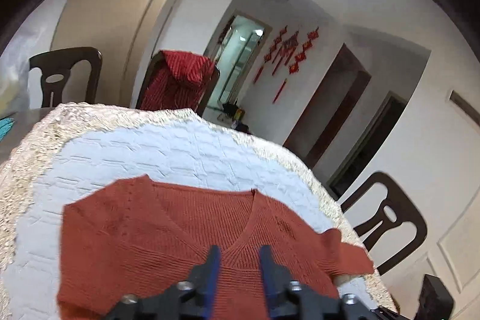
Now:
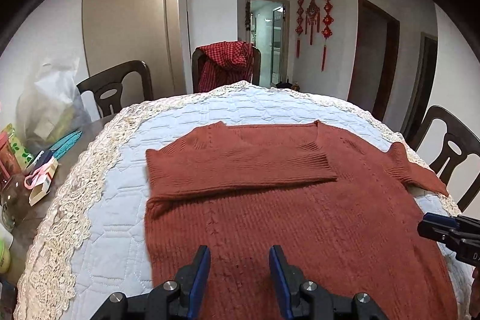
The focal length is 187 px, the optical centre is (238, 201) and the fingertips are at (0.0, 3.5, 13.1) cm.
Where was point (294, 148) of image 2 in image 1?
[221, 240]
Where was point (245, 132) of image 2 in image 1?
[171, 198]
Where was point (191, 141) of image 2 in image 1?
[107, 204]
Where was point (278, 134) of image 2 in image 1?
[207, 208]
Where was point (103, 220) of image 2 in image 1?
[18, 296]
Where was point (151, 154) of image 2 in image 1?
[65, 214]
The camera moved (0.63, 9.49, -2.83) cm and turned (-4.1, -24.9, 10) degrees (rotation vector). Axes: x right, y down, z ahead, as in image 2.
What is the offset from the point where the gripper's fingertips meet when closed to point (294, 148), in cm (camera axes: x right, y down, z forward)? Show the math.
In image 1: (221, 240)
Lens distortion: small
With the camera's turn undone = (221, 240) rotated by (4.1, 24.9, -10) degrees = (311, 223)
Shift in y = 223 - 148 = 75 px
Pixels from centre = 223 - 201 = 22 px
Depth = (focal length * move down - pixels from centre * move ahead) / shift = (187 * 9.49 - 22 * (-2.83)) / 75 = (1774.63 - (-62.26)) / 75 = 1836.89 / 75 = 24.5 cm
Right of the camera ≈ 7.8 cm
Down from the camera ≈ -7.3 cm
From the fingertips = (right, down, depth) - fingertips = (7.8, -7.3, 24.5) - (0.0, 3.5, 13.1) = (7.8, -10.8, 11.4) cm
Would the fingertips close on that exact spot? no
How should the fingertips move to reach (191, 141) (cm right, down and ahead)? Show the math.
In image 1: (107, 204)
Lens distortion: too large to triangulate
Estimated depth ≈ 26.0 cm
Right of the camera ≈ -7.0 cm
Down from the camera ≈ -8.9 cm
From the fingertips = (right, down, depth) - fingertips = (-7.0, -8.9, 26.0) - (0.0, 3.5, 13.1) = (-7.0, -12.4, 12.9) cm
Would the fingertips close on that exact spot? no
